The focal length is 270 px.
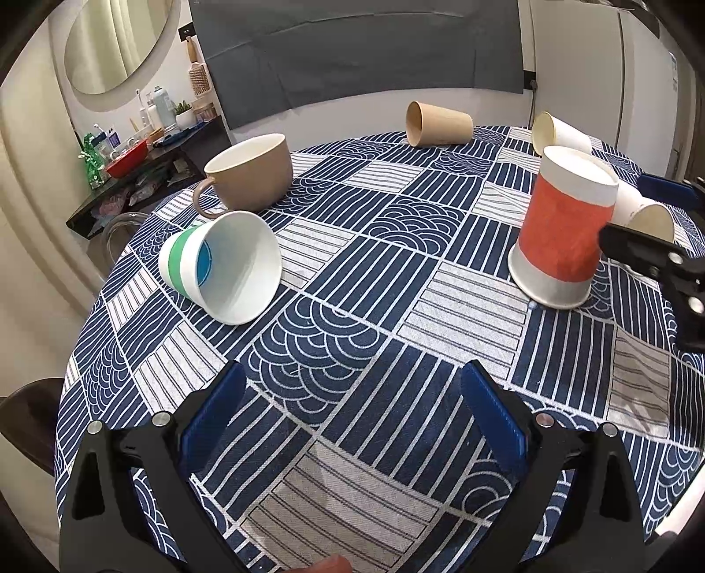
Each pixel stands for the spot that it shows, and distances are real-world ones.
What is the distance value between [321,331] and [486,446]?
0.121m

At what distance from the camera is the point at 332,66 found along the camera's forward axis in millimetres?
674

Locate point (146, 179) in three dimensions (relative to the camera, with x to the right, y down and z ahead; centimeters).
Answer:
(-64.2, -33.9, 61.7)

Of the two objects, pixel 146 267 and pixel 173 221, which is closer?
pixel 146 267

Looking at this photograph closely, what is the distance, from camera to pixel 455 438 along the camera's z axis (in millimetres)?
115

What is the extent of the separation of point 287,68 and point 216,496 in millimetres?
1016

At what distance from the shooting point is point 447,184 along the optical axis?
271 mm

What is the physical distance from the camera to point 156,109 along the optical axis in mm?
618

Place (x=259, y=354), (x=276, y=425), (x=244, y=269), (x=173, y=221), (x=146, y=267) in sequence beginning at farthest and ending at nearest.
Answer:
(x=173, y=221), (x=146, y=267), (x=244, y=269), (x=259, y=354), (x=276, y=425)

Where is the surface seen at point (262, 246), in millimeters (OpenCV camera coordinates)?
(-69, -32, 200)

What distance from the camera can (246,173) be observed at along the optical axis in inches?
9.44

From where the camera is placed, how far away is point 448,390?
5.25 inches

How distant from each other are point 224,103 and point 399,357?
1004mm

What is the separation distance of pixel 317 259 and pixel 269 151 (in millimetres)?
129

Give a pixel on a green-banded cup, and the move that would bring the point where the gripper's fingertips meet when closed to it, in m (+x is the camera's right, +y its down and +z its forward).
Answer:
(220, 267), offset (-0.117, -0.053, 0.093)

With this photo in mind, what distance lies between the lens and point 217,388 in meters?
0.087

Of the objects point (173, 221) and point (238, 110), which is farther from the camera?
point (238, 110)

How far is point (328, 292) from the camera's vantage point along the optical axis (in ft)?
0.636
